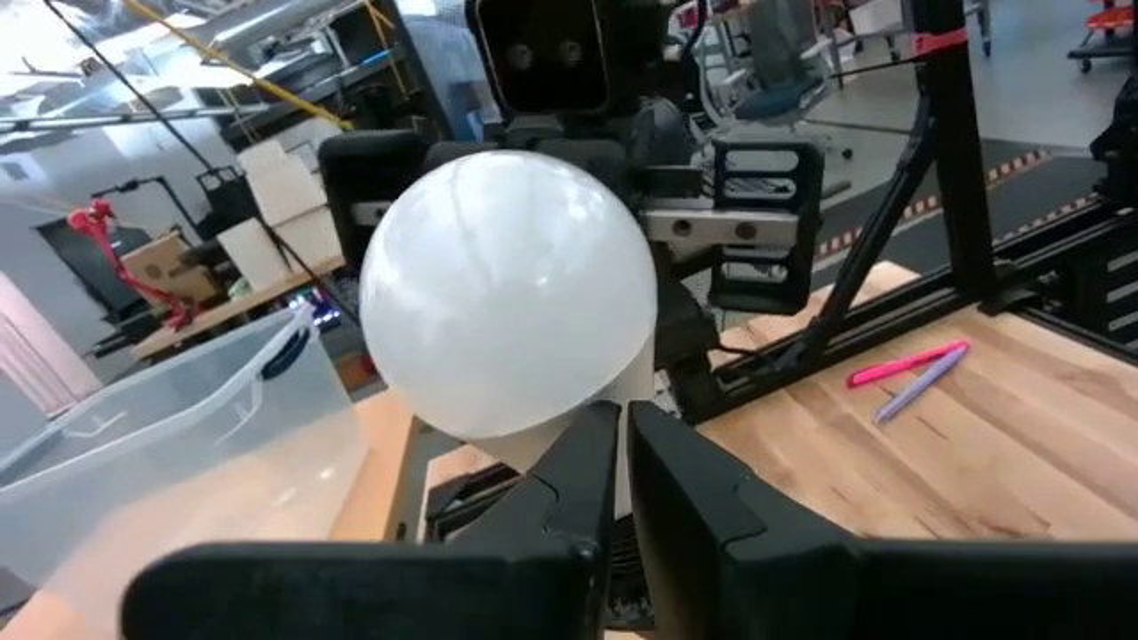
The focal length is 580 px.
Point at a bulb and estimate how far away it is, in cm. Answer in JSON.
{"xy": [507, 278], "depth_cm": 12.1}
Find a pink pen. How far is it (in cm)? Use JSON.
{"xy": [863, 376], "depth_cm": 66.8}
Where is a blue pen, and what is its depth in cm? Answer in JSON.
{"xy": [946, 363], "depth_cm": 63.3}
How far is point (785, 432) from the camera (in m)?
0.652
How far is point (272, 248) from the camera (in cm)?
225.5
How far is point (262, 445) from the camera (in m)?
0.722
